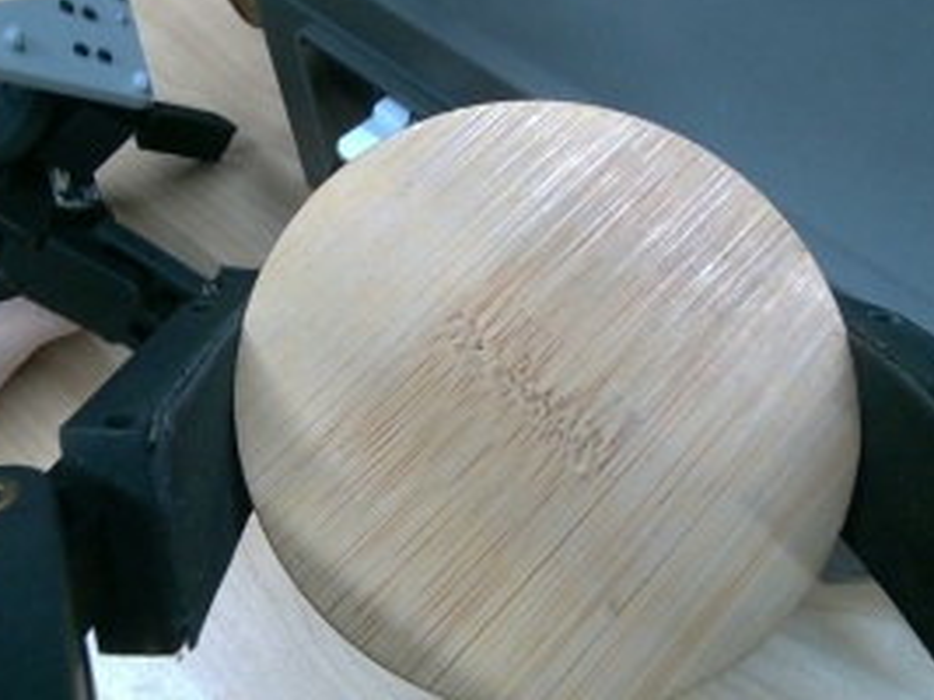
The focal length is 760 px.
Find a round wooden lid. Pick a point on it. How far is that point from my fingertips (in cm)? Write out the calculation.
Where the fingertips would meet: pixel (523, 324), depth ≈ 11.2 cm
Round wooden lid: pixel (550, 379), depth ≈ 7.9 cm
Forward = object depth − fingertip depth = 7.9 − 11.2 = -3.3 cm
Right of the fingertips ≈ 0.0 cm
Down from the fingertips ≈ 0.4 cm
Distance = √(forward² + right² + down²) = √((-3.3)² + 0.0² + 0.4²) = 3.3 cm
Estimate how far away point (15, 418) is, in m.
0.305
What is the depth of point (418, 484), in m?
0.077
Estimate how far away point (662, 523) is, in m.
0.076
